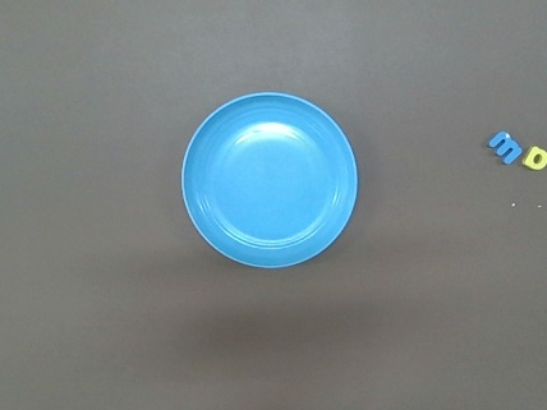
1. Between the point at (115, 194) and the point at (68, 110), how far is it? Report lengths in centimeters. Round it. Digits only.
11
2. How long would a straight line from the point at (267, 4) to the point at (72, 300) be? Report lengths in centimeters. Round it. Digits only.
42
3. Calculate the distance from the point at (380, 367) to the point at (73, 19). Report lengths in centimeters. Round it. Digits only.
55
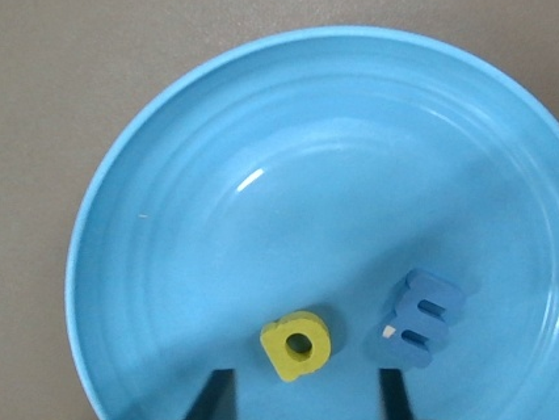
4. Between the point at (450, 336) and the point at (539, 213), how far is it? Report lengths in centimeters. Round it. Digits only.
6
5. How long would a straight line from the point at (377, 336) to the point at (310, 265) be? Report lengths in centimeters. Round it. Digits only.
4
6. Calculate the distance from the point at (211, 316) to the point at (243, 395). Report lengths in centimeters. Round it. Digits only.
4
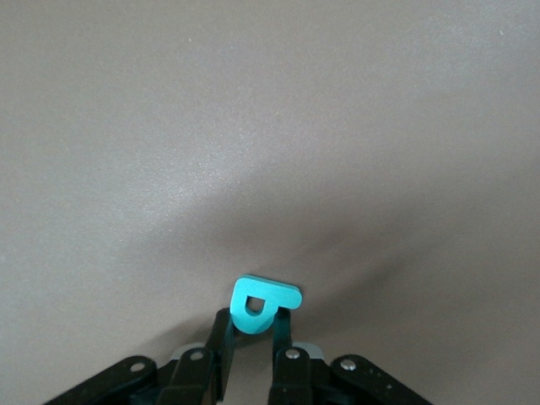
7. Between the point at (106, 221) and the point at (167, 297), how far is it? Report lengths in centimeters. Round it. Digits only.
5
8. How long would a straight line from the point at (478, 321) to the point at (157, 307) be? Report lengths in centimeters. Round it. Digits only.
16
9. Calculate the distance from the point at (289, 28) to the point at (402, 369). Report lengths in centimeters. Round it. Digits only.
18
